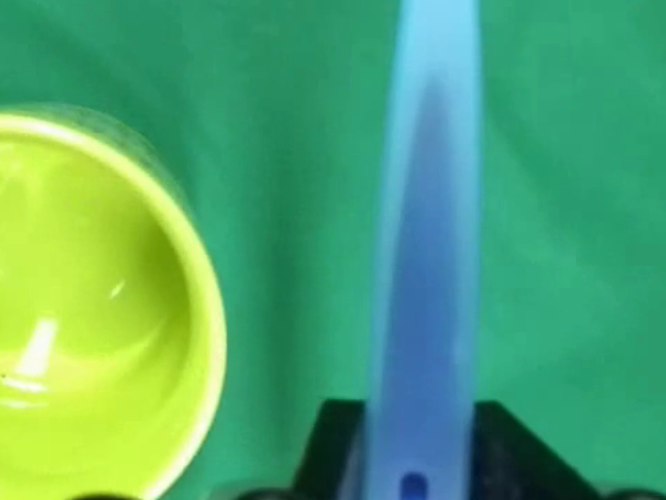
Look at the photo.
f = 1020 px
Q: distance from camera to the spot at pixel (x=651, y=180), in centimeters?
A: 30.8
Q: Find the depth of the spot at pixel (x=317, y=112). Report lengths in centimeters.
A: 28.7
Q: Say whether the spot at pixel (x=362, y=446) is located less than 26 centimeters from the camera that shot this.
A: yes
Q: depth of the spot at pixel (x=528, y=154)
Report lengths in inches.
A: 11.8
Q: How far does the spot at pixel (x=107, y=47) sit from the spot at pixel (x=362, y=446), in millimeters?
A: 154
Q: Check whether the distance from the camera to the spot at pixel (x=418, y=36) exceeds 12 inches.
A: no
